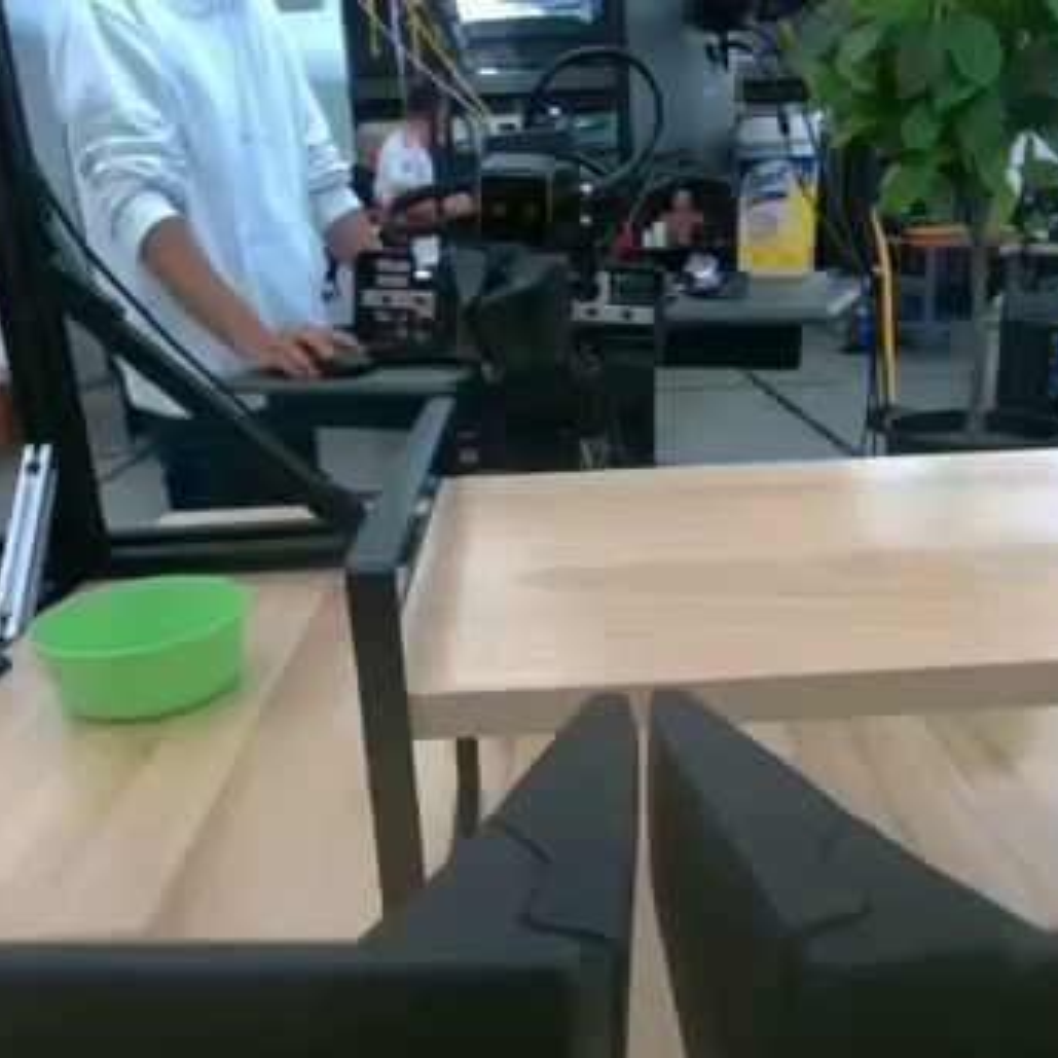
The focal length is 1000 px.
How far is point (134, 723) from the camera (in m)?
0.53
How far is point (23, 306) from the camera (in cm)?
69.5
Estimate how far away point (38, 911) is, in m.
0.39
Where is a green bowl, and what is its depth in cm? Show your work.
Location: (161, 664)
Edges: (46, 665), (241, 633)
Size in pixels = √((241 - 46)² + (665 - 633)²) = 198 px
Physical size ≈ 10.0 cm
Distance = focal length × physical size / size in pixels = 1000 × 10.0 / 198 = 50.5 cm
